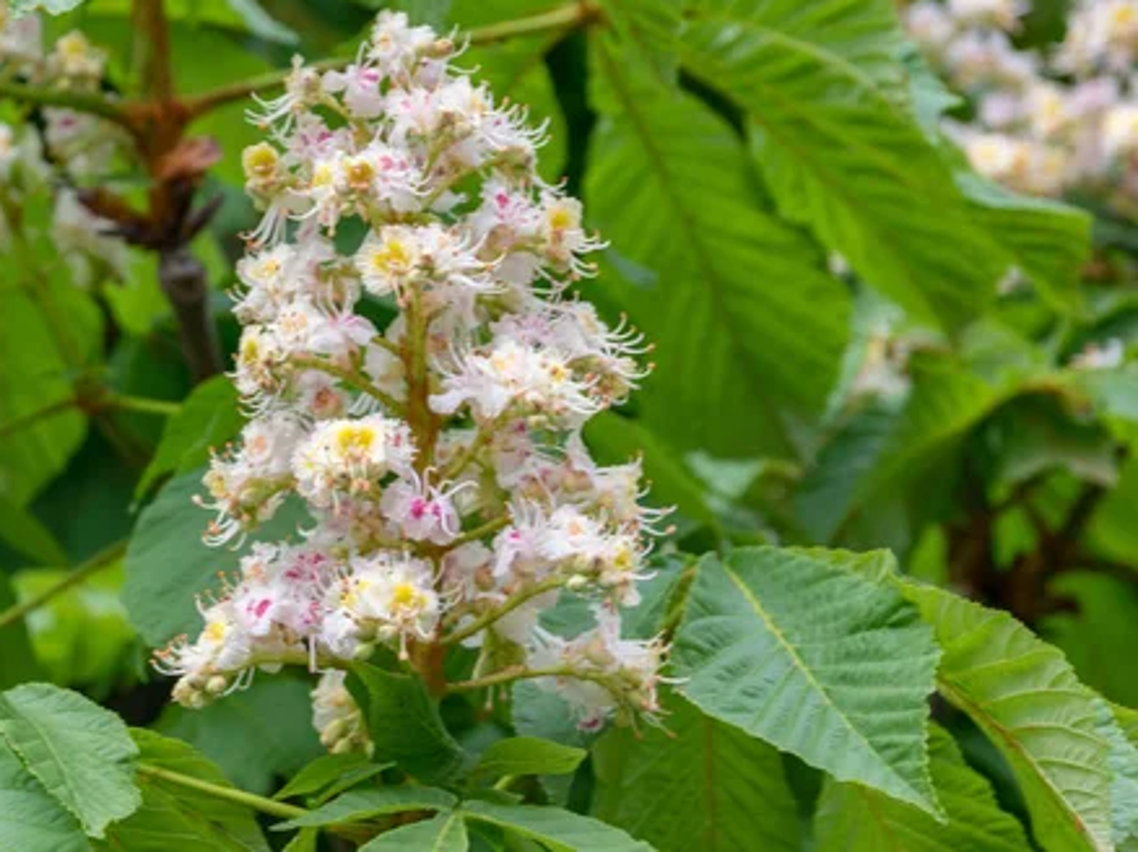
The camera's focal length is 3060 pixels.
Query: Can you measure the flower cluster at (419, 403) to the green leaflet at (710, 268)? Measure in centimetres.
Result: 27.9 centimeters
Query: To grasp the flower cluster at (419, 403), what opening width is needed? Measure in centimetres.
Result: 10.7 centimeters
Query: In this image, is the green leaflet at (710, 268) narrower than 5 centimeters? (Y/N)
Result: N
Query: So how long's the flower cluster at (419, 403)? Measure in centimetres.
Result: 16.6 centimeters
Query: Which sits further from the lens, the flower cluster at (419, 403) or the green leaflet at (710, 268)?
Result: the green leaflet
